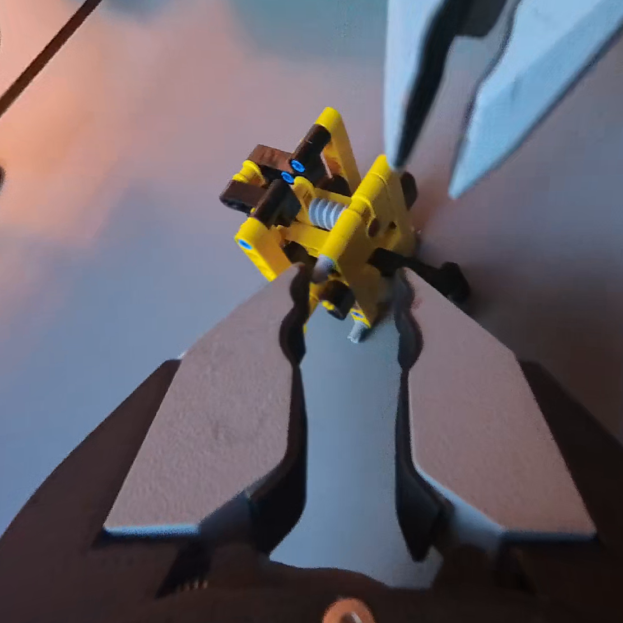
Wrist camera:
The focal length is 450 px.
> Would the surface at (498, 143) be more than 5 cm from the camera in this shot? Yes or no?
Yes
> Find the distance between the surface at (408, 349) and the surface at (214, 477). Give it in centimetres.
About 5.1 cm
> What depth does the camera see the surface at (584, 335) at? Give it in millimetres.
About 152 mm
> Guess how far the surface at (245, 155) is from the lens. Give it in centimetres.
About 25.5 cm
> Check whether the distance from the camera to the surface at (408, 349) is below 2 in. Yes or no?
No
